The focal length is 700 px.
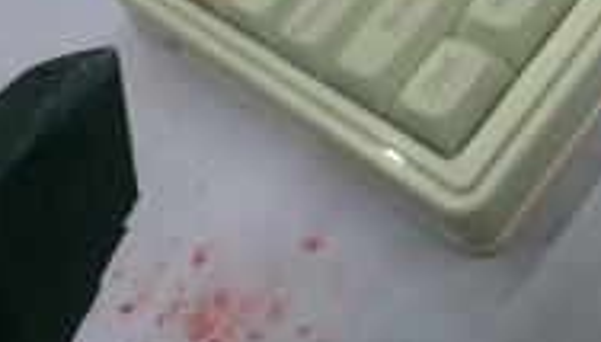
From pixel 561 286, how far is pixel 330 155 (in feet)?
0.21

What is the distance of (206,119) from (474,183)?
3.73 inches

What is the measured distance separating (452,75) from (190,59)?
4.04 inches

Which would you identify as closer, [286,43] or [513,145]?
[513,145]

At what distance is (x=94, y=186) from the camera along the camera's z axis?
0.308ft

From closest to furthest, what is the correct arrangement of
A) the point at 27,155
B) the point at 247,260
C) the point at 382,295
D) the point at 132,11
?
the point at 27,155, the point at 382,295, the point at 247,260, the point at 132,11

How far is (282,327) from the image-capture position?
165 millimetres

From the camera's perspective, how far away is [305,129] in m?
0.17

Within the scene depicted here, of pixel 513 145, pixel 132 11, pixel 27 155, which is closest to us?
pixel 27 155

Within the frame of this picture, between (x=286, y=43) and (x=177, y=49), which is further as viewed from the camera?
(x=177, y=49)

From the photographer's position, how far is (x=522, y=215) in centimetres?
14.7

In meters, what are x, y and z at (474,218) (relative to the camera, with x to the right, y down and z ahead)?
(0.035, 0.010, 0.137)

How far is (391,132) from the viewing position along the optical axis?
14.7 centimetres

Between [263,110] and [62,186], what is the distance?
0.350ft

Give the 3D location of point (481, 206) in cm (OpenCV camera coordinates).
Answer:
(3.6, 0.7, 13.5)

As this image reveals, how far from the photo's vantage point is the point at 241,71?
6.78 inches

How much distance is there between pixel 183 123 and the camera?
0.21m

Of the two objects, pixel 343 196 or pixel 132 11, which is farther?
pixel 132 11

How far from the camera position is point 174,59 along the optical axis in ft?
0.73

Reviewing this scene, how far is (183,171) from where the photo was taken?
200mm

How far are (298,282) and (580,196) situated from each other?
6.8 cm

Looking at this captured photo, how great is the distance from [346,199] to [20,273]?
4.08 inches

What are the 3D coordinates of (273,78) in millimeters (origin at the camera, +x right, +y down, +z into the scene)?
(-6, -22, 167)
